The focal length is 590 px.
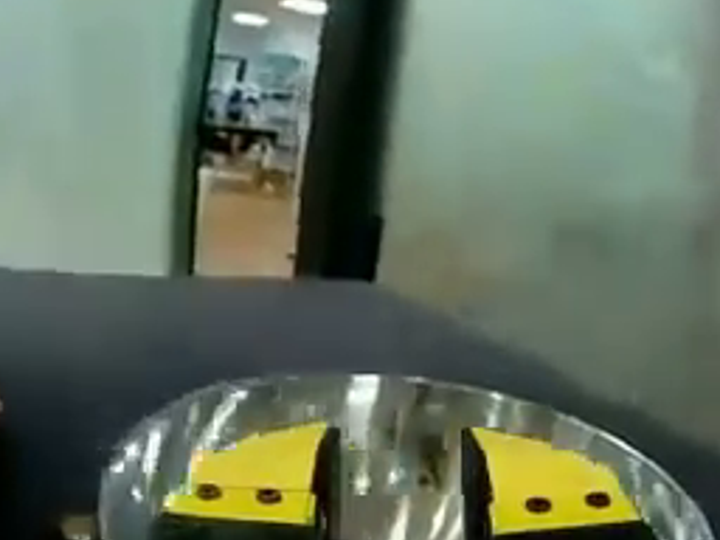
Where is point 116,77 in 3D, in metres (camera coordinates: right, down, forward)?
(-0.705, -0.521, 1.534)

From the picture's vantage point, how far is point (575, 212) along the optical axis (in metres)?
0.586

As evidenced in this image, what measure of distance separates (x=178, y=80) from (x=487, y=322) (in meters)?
1.274

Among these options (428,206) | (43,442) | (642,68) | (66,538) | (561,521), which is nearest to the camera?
(561,521)

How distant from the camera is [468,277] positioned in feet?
2.417

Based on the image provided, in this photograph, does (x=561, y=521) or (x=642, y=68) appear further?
(x=642, y=68)

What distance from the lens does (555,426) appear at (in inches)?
9.91

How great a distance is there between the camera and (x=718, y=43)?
420 millimetres

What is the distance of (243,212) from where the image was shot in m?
1.626

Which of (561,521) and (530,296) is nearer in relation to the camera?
(561,521)

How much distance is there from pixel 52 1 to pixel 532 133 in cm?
145.7

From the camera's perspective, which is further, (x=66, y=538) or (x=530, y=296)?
(x=530, y=296)

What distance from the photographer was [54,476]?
0.286 metres

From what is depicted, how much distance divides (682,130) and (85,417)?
1.732ft

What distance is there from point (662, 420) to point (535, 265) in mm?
223

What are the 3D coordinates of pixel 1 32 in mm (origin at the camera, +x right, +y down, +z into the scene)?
(-1045, -618, 1378)

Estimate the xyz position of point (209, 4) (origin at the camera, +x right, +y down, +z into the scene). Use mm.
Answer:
(-453, -757, 1572)

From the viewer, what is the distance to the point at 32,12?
1395mm

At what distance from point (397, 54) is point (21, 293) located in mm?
604

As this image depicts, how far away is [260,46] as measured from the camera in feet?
5.390

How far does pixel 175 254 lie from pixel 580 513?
1765 mm

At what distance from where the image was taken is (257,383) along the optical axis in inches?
10.16

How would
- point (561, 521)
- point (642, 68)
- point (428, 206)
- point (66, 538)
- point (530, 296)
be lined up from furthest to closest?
point (428, 206) > point (530, 296) > point (642, 68) > point (66, 538) > point (561, 521)
